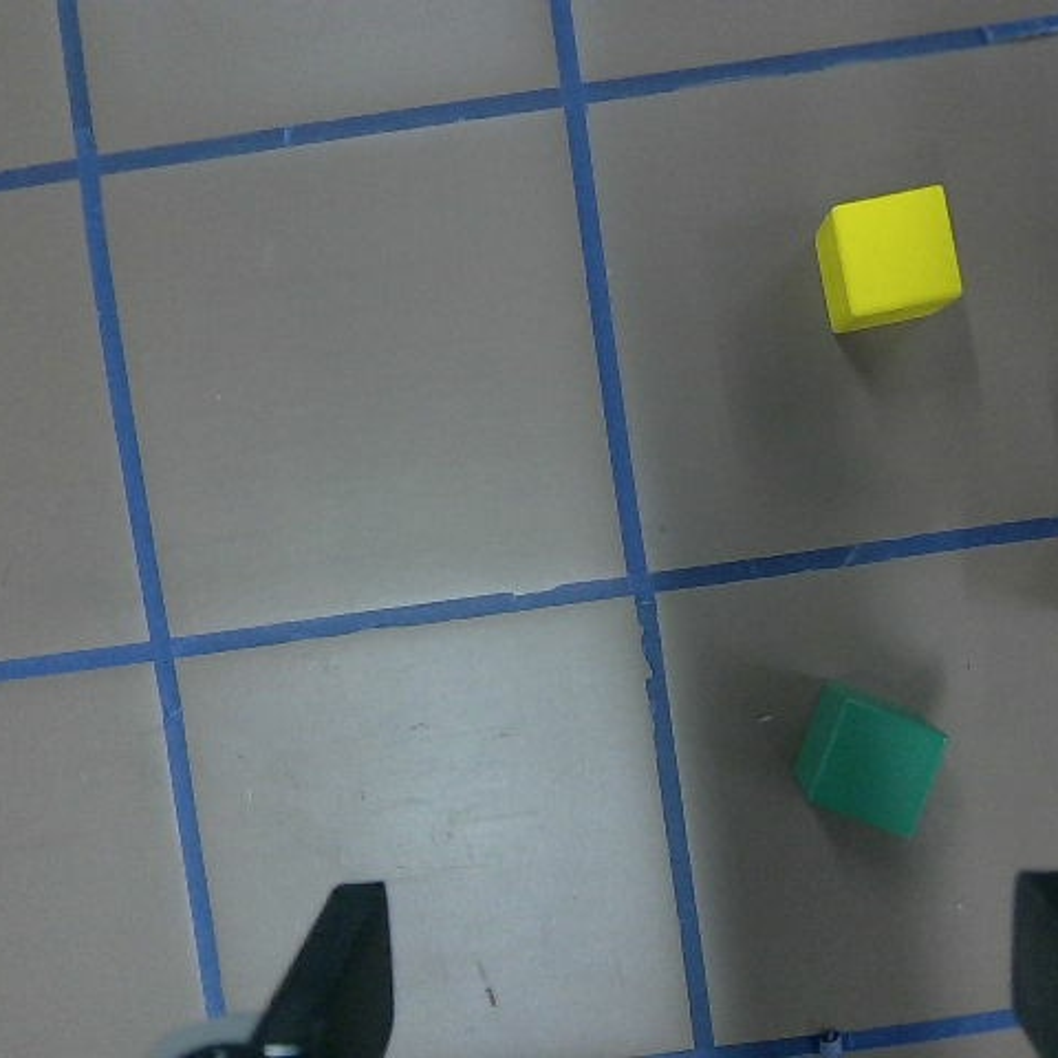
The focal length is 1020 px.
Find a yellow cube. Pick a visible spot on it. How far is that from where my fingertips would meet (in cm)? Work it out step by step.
Where the fingertips would meet: at (693, 899), depth ≈ 16.0 cm
Yellow cube: at (889, 270), depth ≈ 44.1 cm
Forward = object depth - fingertip depth = 44.1 - 16.0 = 28.1 cm
Right of the fingertips ≈ 10.6 cm
Down from the fingertips ≈ -17.1 cm
Distance = √(forward² + right² + down²) = √(28.1² + 10.6² + (-17.1)²) = 34.6 cm
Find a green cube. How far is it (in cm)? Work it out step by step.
Position in the image: (869, 759)
Opposite edges: (807, 737), (934, 783)
Apparent size = √((934 - 807)² + (783 - 737)²) = 135 px
Physical size ≈ 5.8 cm
Distance = focal length · physical size / apparent size = 1020 · 5.8 / 135 = 43.8 cm
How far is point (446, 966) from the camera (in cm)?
50.6
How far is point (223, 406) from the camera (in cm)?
49.8
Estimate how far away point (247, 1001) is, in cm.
50.9
